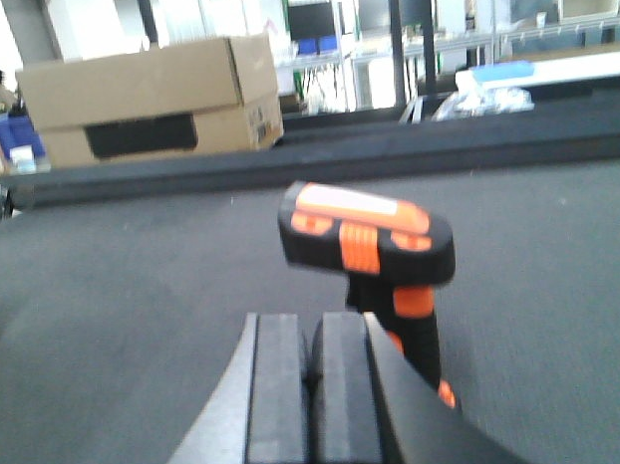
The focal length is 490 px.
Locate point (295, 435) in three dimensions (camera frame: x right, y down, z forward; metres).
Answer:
(-0.002, 0.033, 0.082)

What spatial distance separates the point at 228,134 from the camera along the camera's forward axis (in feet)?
3.273

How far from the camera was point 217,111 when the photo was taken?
0.980 m

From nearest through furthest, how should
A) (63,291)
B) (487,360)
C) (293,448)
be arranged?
1. (293,448)
2. (487,360)
3. (63,291)

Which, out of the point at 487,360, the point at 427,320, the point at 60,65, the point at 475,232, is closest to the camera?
the point at 427,320

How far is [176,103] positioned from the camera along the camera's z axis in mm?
982

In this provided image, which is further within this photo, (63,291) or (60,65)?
(60,65)

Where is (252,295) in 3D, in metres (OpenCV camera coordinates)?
(-0.068, 0.075, 0.590)

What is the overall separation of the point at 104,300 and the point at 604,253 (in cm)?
59.3

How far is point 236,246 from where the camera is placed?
0.732 m

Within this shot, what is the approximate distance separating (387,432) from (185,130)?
3.270ft

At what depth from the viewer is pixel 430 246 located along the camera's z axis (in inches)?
10.72

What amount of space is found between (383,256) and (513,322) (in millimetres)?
244

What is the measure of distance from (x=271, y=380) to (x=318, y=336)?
0.020 m

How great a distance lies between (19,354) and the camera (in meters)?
0.555

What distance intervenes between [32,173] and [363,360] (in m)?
1.178

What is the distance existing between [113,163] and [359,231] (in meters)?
0.889

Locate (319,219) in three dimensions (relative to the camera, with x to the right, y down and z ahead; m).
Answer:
(0.006, -0.007, 0.288)

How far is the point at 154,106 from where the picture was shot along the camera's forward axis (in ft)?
3.262

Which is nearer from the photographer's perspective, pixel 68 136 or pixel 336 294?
pixel 336 294

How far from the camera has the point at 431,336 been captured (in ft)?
1.050

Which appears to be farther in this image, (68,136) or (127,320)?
(68,136)

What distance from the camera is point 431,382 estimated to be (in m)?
0.328
